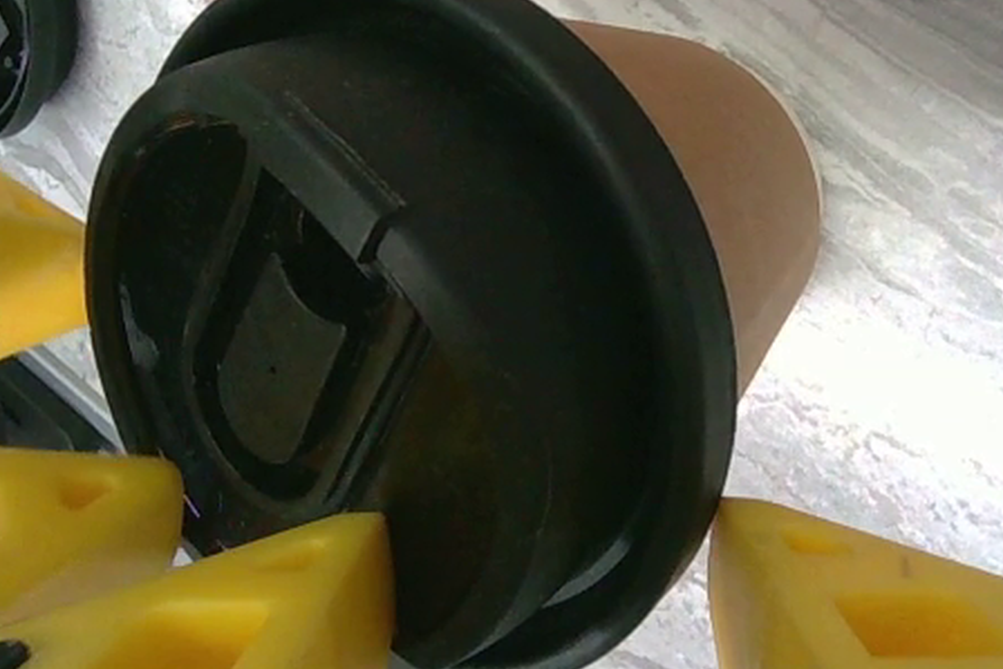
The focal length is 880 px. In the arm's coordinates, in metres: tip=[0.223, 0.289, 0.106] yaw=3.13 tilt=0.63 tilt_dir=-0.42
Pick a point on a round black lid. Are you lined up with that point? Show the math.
Round black lid: pixel (386, 330)
Where the gripper would land if it went straight down: (552, 548)
Error right in the image ~ -0.013 m
Error up in the image ~ 0.025 m
Image right, in the arm's axes = (cos(yaw), sin(yaw)) = (cos(3.13), sin(3.13)) = (-1.000, 0.012)
Image up, in the arm's axes = (-sin(yaw), cos(yaw)) = (-0.012, -1.000)
Move = error right * image right + error up * image up = -0.013 * (-1.000, 0.012) + 0.025 * (-0.012, -1.000) = (0.013, -0.025) m
New position = tip + move = (0.223, 0.289) + (0.013, -0.025) = (0.236, 0.264) m
Distance to move = sqrt(0.013**2 + (-0.025)**2) = 0.028 m
Lined up (within 0.02 m)? 0.028 >= 0.02, so no
